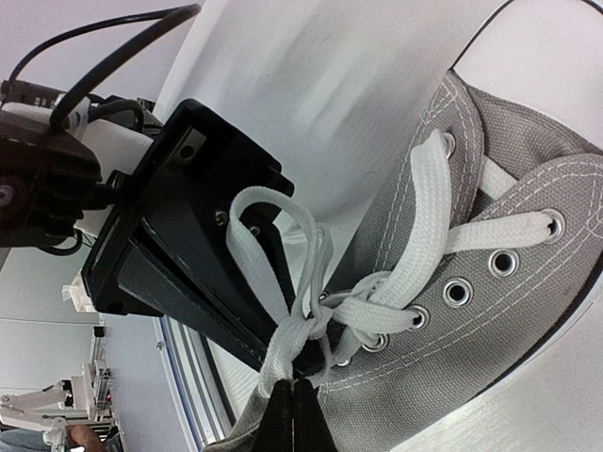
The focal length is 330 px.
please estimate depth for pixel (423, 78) Roughly 14.6 centimetres.
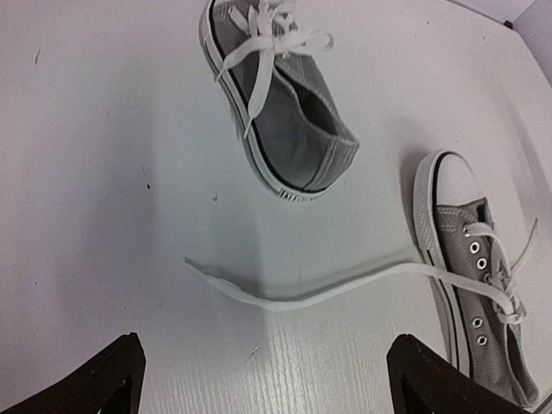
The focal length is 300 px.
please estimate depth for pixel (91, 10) Roughly 25.4 centimetres.
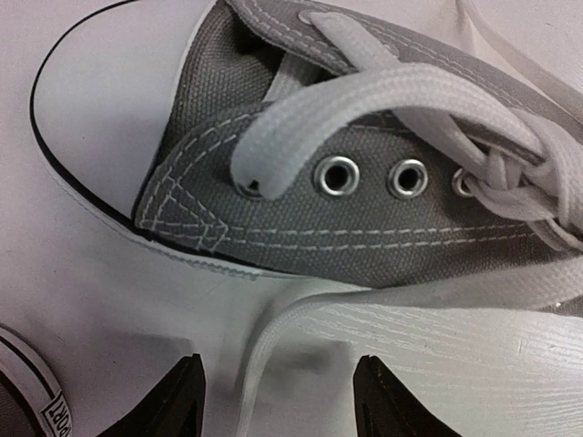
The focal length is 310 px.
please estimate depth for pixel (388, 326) Roughly 10.4 centimetres.
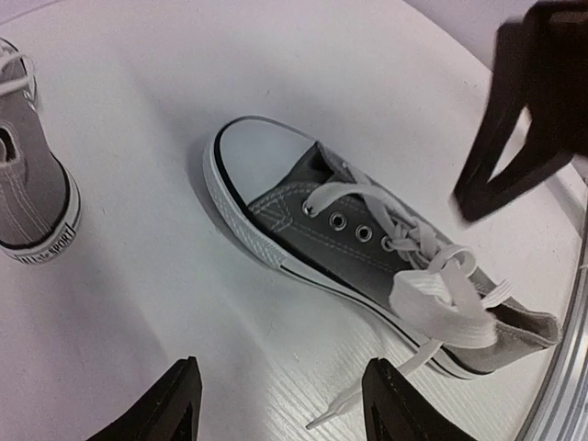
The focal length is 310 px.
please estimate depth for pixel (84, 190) Roughly 18.2 centimetres.
